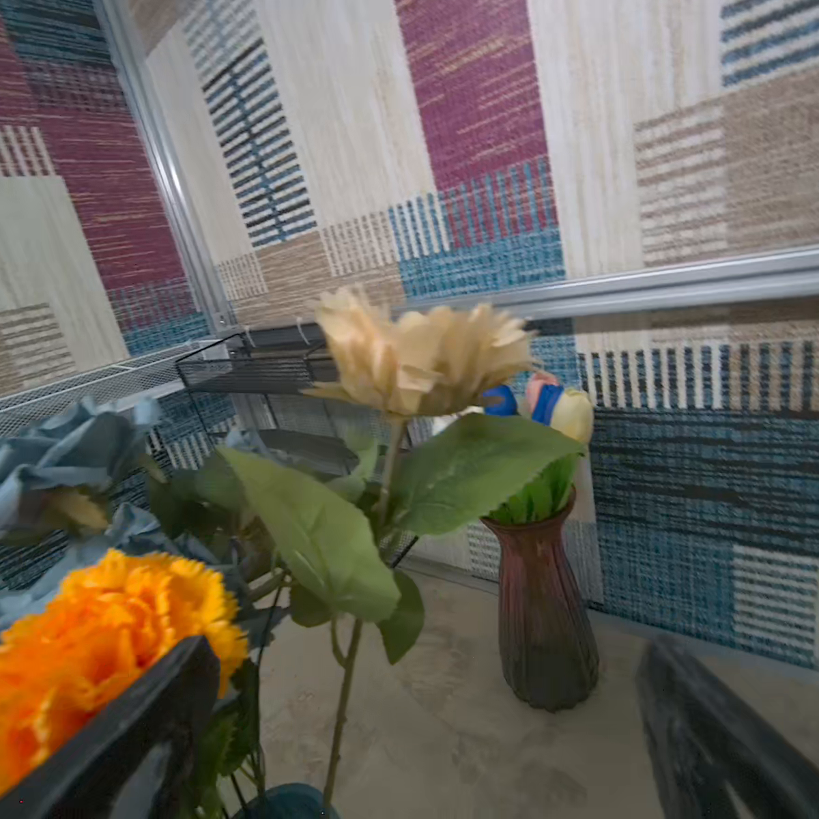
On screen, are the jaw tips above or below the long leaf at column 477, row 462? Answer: In the picture, the jaw tips are below the long leaf at column 477, row 462.
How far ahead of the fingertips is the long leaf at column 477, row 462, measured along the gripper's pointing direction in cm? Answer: 10.5 centimetres more.
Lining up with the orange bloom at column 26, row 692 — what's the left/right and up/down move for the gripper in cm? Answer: 9.3 centimetres left and 1.5 centimetres down in the tool frame.
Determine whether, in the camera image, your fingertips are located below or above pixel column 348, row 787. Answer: The fingertips appear above pixel column 348, row 787 in the camera image.
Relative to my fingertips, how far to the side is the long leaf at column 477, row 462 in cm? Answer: Around 2.1 centimetres right.
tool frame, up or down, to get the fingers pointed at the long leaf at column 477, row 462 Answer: For pointing at the long leaf at column 477, row 462, the required vertical shift in the tool frame is down.
